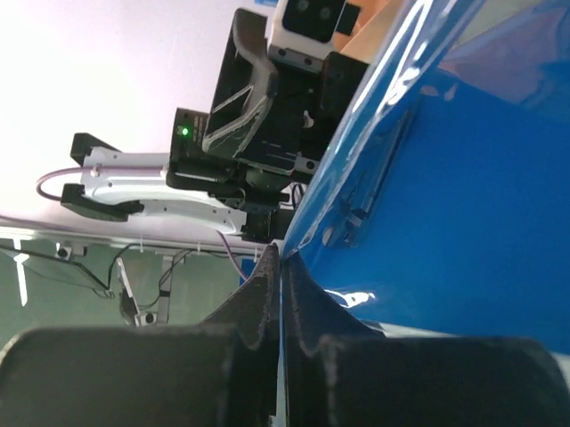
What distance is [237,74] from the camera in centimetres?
24.2

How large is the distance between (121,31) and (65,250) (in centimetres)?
57.7

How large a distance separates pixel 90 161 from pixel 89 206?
0.06 metres

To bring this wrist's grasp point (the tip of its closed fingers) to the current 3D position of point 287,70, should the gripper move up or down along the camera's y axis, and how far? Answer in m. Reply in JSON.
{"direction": "up", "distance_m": 0.117}

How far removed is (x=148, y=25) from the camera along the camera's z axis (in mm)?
848

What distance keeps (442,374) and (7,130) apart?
3.736 feet

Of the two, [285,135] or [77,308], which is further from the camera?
[77,308]

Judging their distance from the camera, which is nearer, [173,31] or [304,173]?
[304,173]

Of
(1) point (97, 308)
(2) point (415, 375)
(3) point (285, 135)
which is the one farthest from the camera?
(1) point (97, 308)

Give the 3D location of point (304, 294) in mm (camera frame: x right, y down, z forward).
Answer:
(5, 20, 98)

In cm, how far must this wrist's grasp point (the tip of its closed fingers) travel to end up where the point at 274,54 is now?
16.9

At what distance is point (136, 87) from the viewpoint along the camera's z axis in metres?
0.90

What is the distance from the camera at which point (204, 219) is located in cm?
63.0

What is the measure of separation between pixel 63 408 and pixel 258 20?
0.26 meters

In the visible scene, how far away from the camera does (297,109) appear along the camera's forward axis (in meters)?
0.25

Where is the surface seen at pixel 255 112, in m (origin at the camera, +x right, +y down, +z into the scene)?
(-0.015, -0.052, 0.197)

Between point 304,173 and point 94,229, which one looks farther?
point 94,229

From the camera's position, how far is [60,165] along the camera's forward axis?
3.182ft

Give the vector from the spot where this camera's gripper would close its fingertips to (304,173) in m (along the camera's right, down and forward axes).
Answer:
(0.014, -0.044, 0.111)

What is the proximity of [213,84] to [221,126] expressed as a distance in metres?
0.74

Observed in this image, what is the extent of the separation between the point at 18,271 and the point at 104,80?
1.992 feet

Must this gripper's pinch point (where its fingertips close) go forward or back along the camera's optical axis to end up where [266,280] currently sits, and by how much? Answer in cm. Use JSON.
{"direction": "back", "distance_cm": 4.2}

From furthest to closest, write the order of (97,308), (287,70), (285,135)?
1. (97,308)
2. (287,70)
3. (285,135)

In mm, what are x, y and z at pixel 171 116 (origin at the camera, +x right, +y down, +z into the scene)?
(-278, -239, 940)

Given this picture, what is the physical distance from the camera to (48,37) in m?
0.84

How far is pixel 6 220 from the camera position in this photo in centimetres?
101.9

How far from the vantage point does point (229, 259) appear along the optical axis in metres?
1.10
